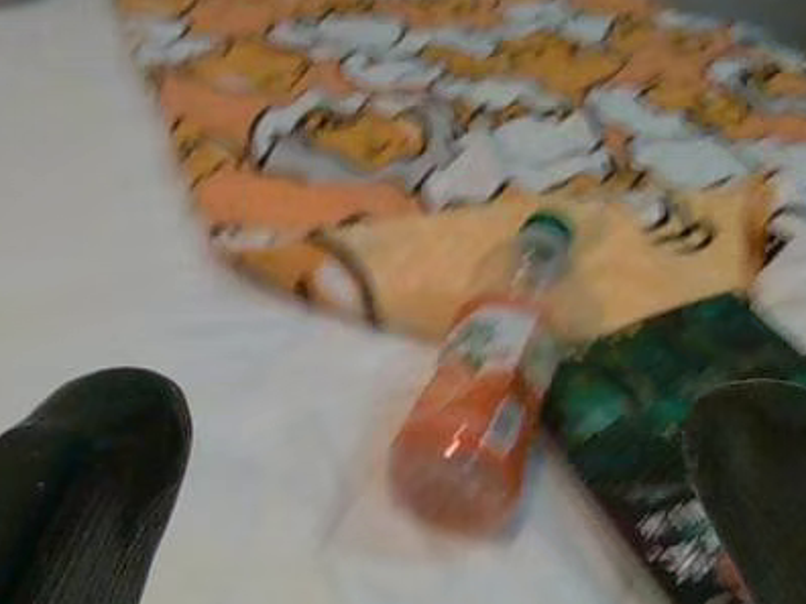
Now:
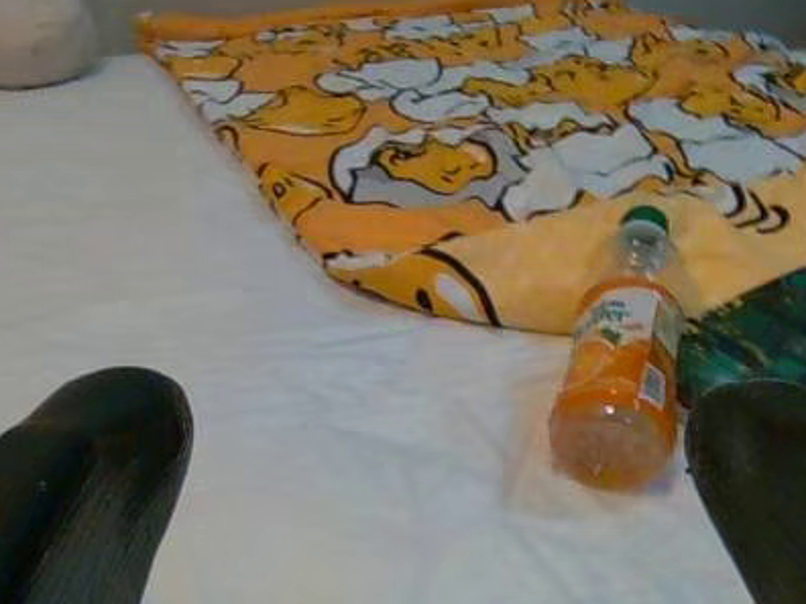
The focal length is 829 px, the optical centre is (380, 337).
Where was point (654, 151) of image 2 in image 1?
[598, 146]
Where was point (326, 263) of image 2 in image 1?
[211, 239]
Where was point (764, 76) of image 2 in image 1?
[736, 74]
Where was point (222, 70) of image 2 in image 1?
[172, 10]
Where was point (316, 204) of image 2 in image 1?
[219, 170]
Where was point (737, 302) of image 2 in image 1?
[632, 329]
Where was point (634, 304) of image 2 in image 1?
[506, 326]
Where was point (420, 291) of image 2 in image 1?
[300, 282]
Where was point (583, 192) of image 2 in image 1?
[507, 185]
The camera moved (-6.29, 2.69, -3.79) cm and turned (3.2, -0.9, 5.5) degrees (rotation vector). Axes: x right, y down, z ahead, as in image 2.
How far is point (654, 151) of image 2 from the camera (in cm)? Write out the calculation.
Match in image 1: (598, 146)
Lens distortion: small
Without the rotation = (598, 146) rotated by (-3.2, 0.9, -5.5) degrees = (592, 173)
Parallax in x = 592 − 654 = -62 px
Pixels from centre = 592 − 380 = 212 px
Depth = (focal length × move right − pixels from centre × move ahead) / parallax = (829 × (-6.29) − 212 × (-3.79)) / (-62) = (-5214.41 − (-803.48)) / (-62) = -4410.93 / (-62) = 71.1 cm
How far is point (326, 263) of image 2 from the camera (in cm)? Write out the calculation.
Match in image 1: (211, 239)
Lens distortion: small
Without the rotation = (211, 239) rotated by (-3.2, 0.9, -5.5) degrees = (219, 302)
Parallax in x = 219 − 326 = -107 px
Pixels from centre = 219 − 380 = -161 px
Depth = (focal length × move right − pixels from centre × move ahead) / parallax = (829 × (-6.29) − (-161) × (-3.79)) / (-107) = (-5214.41 − 610.19) / (-107) = -5824.6 / (-107) = 54.4 cm
